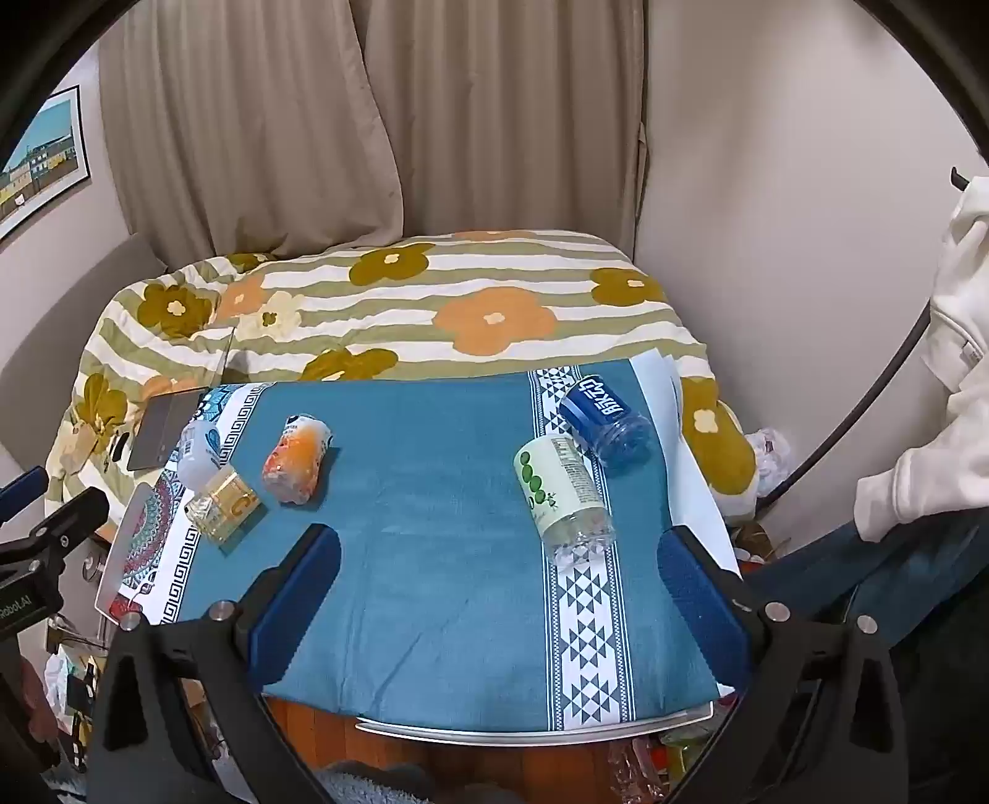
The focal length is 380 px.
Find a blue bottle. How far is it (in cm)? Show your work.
Position in the image: (609, 428)
Opposite edges: (586, 445), (627, 406)
Span in pixels = sqrt((627 - 586)^2 + (445 - 406)^2) = 57 px
True span ≈ 5.8 cm
Depth = focal length * true span / span in pixels = 380 * 5.8 / 57 = 38.7 cm
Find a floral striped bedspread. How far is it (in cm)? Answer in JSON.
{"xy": [465, 302], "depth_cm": 94.4}
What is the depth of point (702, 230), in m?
0.898
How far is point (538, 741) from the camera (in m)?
0.218
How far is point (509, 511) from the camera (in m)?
0.367
